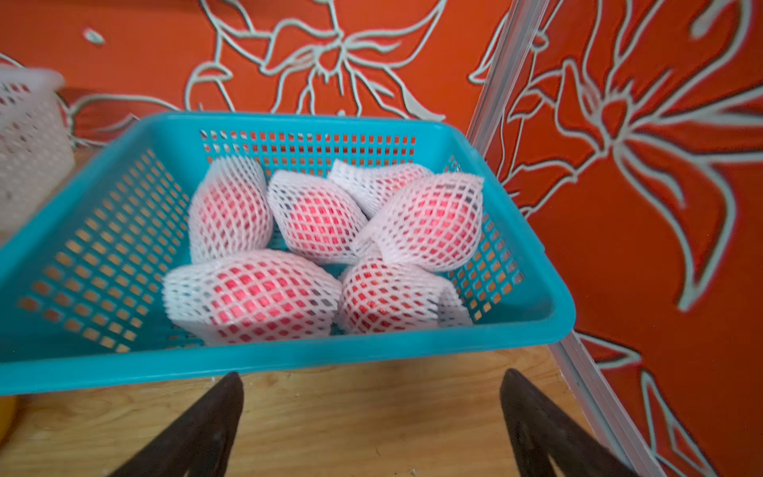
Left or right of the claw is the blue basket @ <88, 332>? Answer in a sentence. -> With respect to the fingers, the blue basket @ <88, 332> is located on the left.
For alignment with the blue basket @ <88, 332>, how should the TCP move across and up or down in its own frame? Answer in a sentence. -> To line the gripper up with the blue basket @ <88, 332> in its own frame, it should move 204 mm to the left and 56 mm down.
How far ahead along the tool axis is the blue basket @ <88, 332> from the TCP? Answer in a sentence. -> The remaining forward travel before the fingers are even with the blue basket @ <88, 332> is 76 mm.
